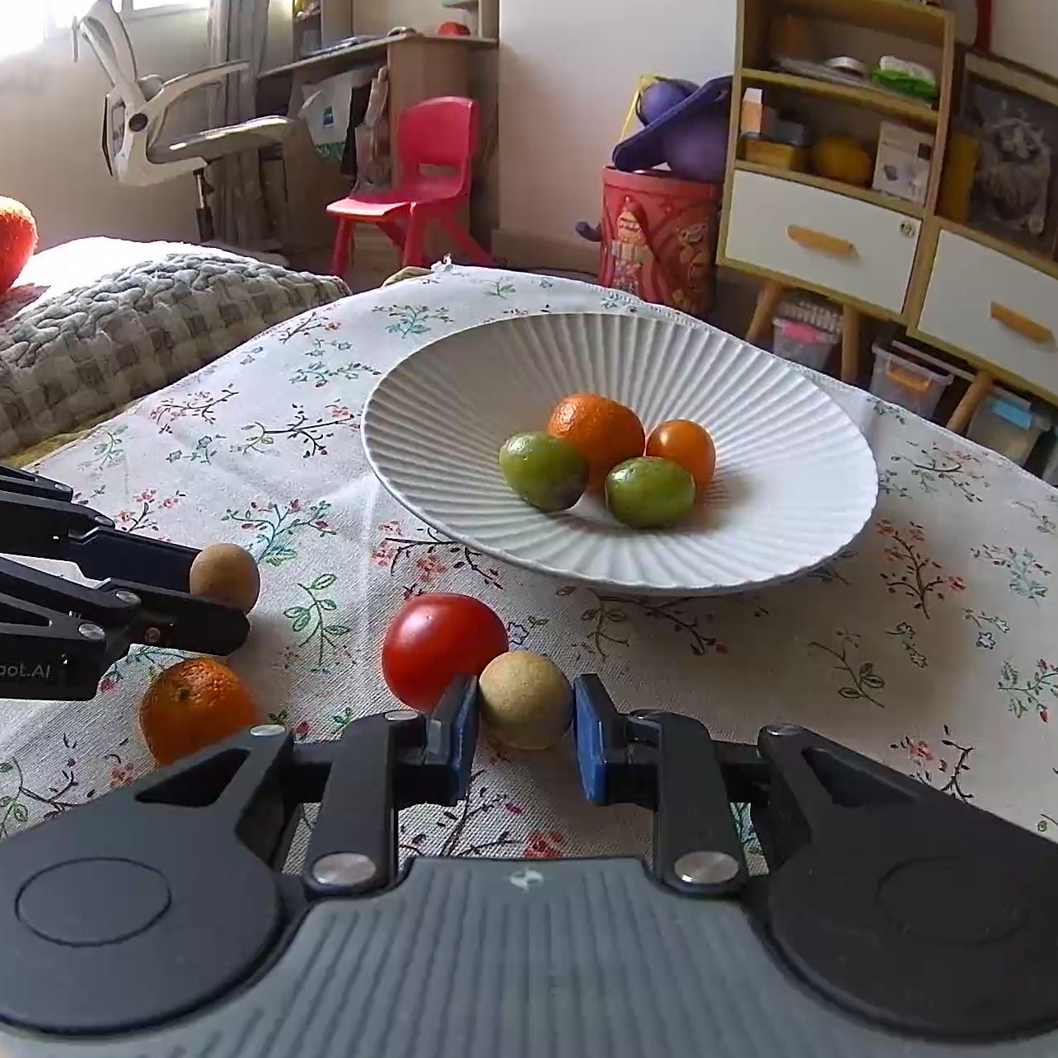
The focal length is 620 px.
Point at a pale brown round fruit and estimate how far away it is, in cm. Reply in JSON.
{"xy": [526, 698], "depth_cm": 13.1}
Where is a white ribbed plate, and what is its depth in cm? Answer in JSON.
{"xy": [793, 449], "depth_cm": 24.8}
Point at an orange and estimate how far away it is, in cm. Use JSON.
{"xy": [196, 709], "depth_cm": 14.7}
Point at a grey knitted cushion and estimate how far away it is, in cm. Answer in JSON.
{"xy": [93, 334], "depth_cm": 33.1}
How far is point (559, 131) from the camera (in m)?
1.328
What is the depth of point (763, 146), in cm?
87.5
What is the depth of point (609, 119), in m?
1.227
